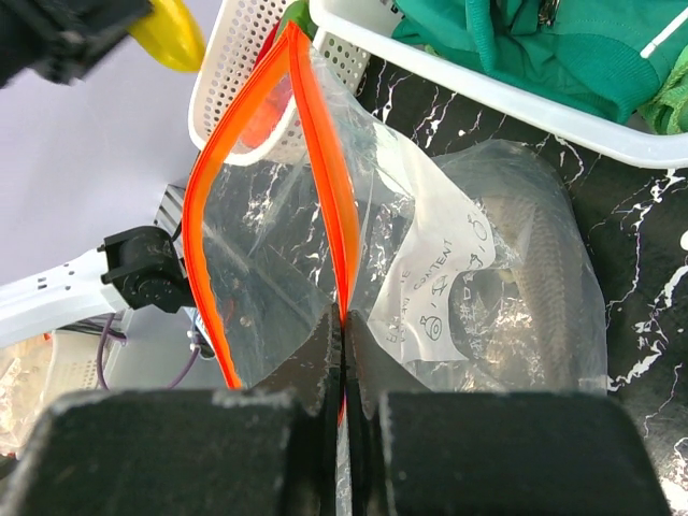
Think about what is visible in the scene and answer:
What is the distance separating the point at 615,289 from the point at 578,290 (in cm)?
2.2

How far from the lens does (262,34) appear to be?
1.850ft

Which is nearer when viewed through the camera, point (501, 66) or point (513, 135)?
point (501, 66)

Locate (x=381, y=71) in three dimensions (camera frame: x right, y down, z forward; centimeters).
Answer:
(3.4, -20.0, 43.8)

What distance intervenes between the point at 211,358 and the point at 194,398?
57.2 cm

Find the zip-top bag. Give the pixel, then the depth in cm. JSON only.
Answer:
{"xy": [430, 270], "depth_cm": 16.1}

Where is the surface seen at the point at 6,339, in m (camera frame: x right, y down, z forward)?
(-0.350, 0.078, 0.426)

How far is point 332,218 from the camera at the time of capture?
0.127m

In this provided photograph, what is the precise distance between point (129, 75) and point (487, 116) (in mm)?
568

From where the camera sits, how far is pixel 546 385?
0.267 m

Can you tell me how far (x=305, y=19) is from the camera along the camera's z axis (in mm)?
426

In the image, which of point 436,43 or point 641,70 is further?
point 436,43

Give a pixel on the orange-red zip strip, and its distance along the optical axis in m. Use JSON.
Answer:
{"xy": [317, 151], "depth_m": 0.130}

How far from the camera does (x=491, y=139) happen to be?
0.338 m

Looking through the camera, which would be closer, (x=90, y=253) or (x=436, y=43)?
(x=436, y=43)

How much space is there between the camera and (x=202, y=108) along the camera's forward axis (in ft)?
1.799

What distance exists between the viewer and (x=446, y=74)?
247 mm

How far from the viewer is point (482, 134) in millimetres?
345

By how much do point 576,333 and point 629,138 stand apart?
130mm
